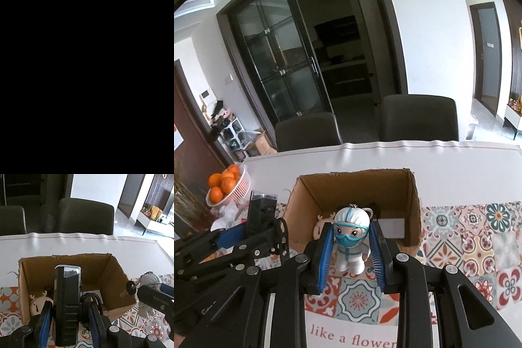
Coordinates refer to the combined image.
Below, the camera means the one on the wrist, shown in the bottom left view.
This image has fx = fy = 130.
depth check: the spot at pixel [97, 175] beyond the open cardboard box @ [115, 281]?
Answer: yes
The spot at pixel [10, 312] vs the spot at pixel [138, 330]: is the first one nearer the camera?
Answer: yes
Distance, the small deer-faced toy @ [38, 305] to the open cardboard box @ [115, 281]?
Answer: about 212 millimeters
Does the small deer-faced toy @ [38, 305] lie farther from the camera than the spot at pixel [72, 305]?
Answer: yes
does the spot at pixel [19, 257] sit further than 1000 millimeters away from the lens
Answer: no
